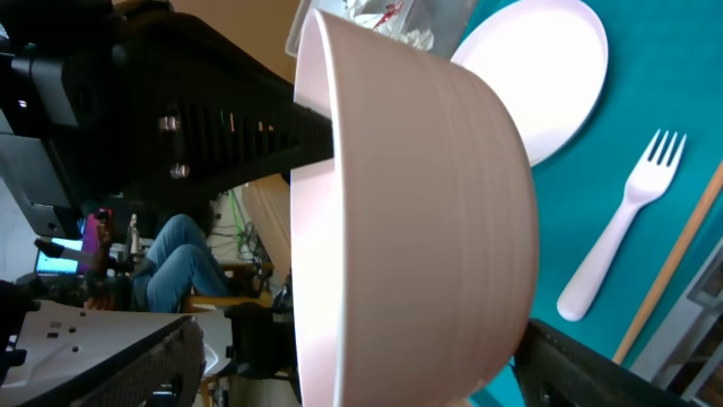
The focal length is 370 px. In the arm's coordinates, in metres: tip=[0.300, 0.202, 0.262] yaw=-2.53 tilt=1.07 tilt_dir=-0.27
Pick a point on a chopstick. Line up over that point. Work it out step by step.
Chopstick: pixel (708, 197)
Spot straight below the gripper: (643, 327)
Error right in the picture ≈ 0.054 m
Error up in the picture ≈ 0.083 m
Picture right, in the arm's axes = (cos(yaw), sin(yaw)) = (cos(-2.53), sin(-2.53)) = (-0.819, -0.574)
Picture up, in the arm's axes = (-sin(yaw), cos(yaw)) = (0.574, -0.819)
Move = error right · picture right + error up · picture up = 0.054 · (-0.819, -0.574) + 0.083 · (0.574, -0.819) = (0.003, -0.099) m
New position = tip + move = (0.300, 0.202) + (0.003, -0.099) = (0.303, 0.103) m
Length of the move = √(0.003² + (-0.099)²) = 0.099 m
Already lined up (within 0.02 m)? 0.099 ≥ 0.02, so no
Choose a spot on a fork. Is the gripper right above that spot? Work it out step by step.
Fork: pixel (653, 171)
Spot straight below the gripper: (643, 327)
Error right in the picture ≈ 0.029 m
Error up in the picture ≈ 0.109 m
Picture right, in the arm's axes = (cos(yaw), sin(yaw)) = (cos(-2.53), sin(-2.53)) = (-0.819, -0.574)
Picture up, in the arm's axes = (-sin(yaw), cos(yaw)) = (0.574, -0.819)
Move = error right · picture right + error up · picture up = 0.029 · (-0.819, -0.574) + 0.109 · (0.574, -0.819) = (0.039, -0.106) m
New position = tip + move = (0.300, 0.202) + (0.039, -0.106) = (0.339, 0.096) m
Length of the move = √(0.039² + (-0.106)²) = 0.113 m
Lined up (within 0.02 m)? 0.113 ≥ 0.02, so no
